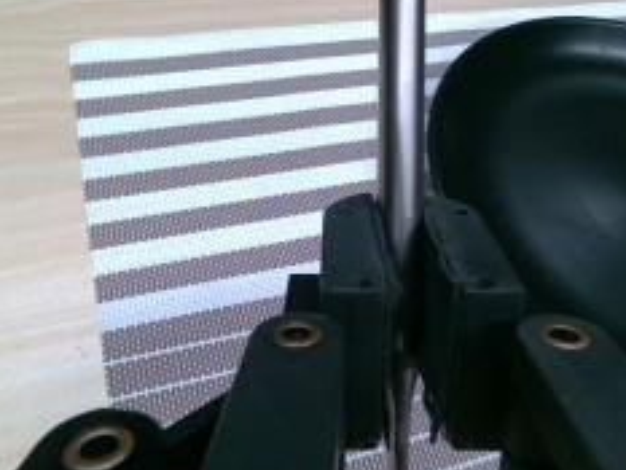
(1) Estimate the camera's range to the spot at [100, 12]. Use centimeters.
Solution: 29.8 cm
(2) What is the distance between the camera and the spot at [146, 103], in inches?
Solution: 10.6 in
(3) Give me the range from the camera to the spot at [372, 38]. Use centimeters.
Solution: 30.7 cm
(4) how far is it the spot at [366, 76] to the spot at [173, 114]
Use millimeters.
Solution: 97 mm
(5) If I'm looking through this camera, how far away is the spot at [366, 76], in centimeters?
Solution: 29.1 cm
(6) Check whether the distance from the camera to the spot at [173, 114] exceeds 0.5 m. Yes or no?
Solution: No
